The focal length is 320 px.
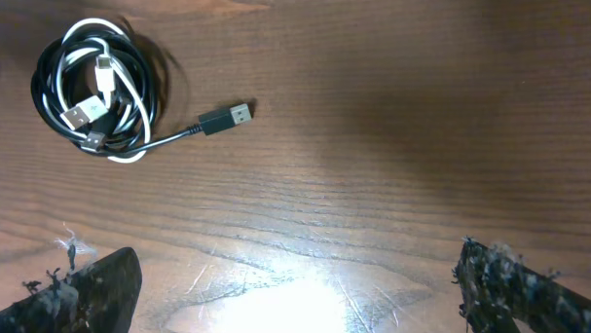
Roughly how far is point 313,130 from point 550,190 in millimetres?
137

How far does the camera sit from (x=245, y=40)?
220 mm

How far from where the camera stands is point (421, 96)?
0.629ft

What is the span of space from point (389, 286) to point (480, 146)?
98 millimetres

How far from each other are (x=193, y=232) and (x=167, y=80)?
0.370 feet

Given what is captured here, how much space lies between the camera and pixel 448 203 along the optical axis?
0.605 ft

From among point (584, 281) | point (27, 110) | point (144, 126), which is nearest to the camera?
point (584, 281)

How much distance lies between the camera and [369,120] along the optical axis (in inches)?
7.79

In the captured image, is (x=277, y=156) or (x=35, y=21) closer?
(x=277, y=156)

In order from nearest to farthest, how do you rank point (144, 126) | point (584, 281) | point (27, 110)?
point (584, 281) < point (144, 126) < point (27, 110)

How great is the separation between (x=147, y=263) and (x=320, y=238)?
128 mm

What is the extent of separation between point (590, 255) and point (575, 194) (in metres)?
0.033

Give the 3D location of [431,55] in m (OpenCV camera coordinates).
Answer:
(0.083, -0.068, 0.192)

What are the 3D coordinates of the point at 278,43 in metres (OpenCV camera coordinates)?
(-0.011, -0.084, 0.215)

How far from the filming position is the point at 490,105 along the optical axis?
183 mm

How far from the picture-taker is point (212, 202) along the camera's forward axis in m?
0.218

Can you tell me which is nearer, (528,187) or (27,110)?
(528,187)

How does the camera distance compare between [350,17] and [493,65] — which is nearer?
[493,65]

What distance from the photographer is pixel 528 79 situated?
0.179 meters

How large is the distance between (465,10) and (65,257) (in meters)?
0.332

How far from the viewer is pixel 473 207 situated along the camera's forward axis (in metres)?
0.181

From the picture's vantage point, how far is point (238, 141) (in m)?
0.216

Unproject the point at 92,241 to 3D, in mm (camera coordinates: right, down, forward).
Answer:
(-156, 58, 238)
